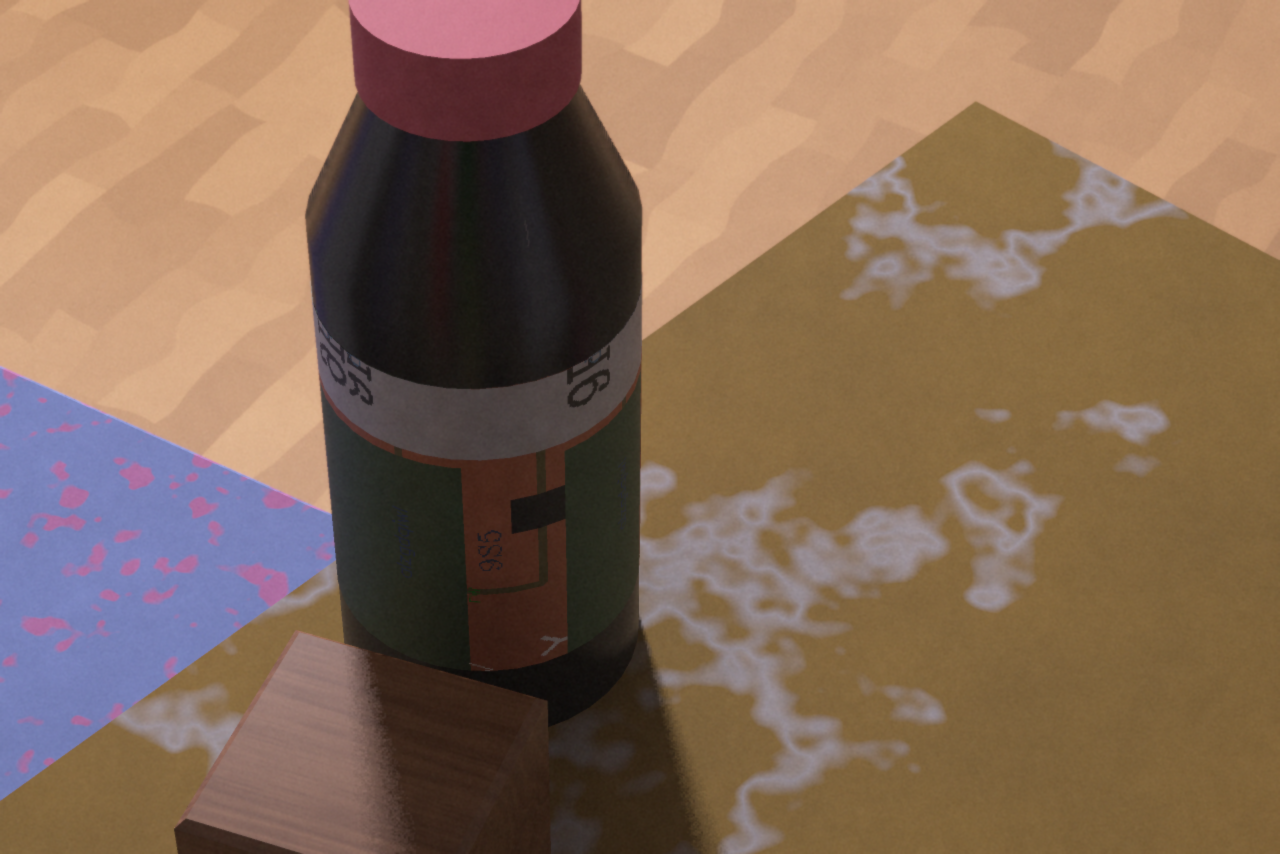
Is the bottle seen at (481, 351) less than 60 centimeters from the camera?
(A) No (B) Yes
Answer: B
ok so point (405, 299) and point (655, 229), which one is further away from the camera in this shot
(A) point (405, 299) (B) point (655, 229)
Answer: B
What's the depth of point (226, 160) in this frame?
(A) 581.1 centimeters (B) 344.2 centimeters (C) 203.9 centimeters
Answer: C
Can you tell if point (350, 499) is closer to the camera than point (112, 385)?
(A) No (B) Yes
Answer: B
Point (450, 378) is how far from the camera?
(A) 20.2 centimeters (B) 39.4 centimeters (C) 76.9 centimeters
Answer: B
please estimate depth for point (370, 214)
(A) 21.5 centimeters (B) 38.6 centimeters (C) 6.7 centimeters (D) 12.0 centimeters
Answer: B
